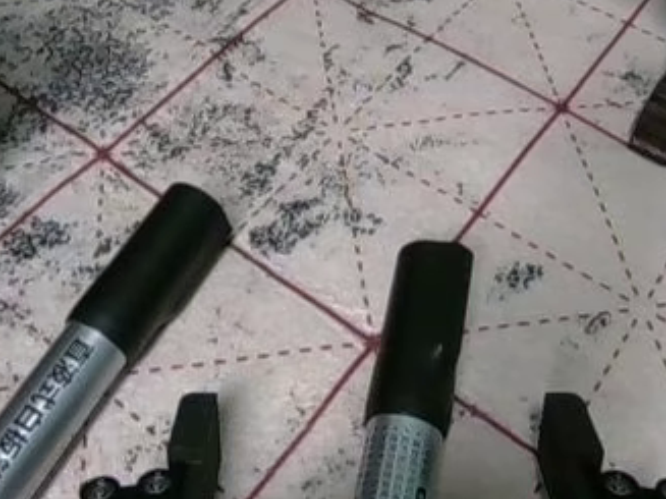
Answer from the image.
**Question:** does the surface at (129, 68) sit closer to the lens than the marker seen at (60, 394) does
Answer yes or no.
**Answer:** no

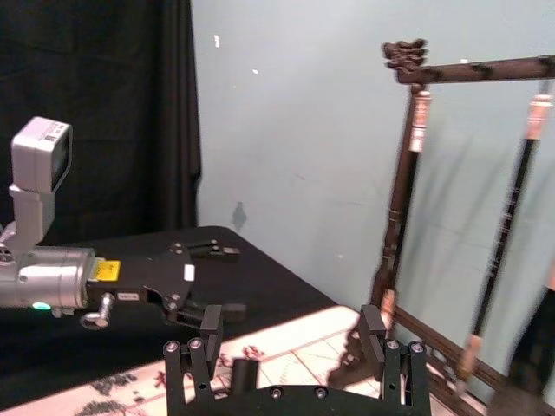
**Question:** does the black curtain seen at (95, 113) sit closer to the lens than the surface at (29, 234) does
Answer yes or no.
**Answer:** no

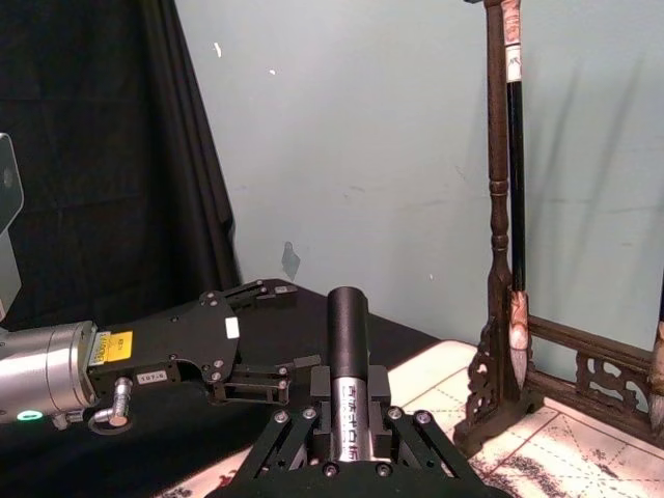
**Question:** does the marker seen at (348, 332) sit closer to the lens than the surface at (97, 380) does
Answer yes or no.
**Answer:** yes

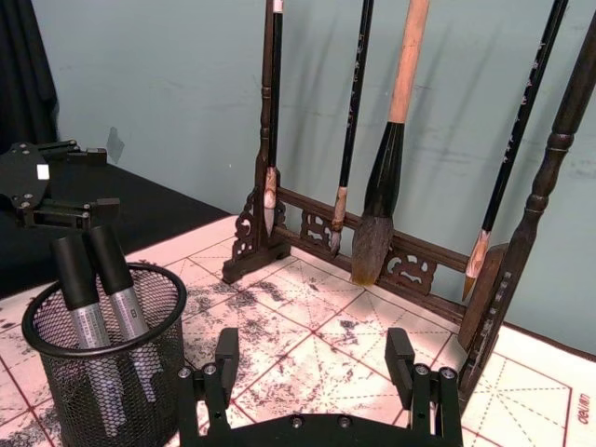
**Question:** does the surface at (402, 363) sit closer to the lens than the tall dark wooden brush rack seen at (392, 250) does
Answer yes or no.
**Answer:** yes

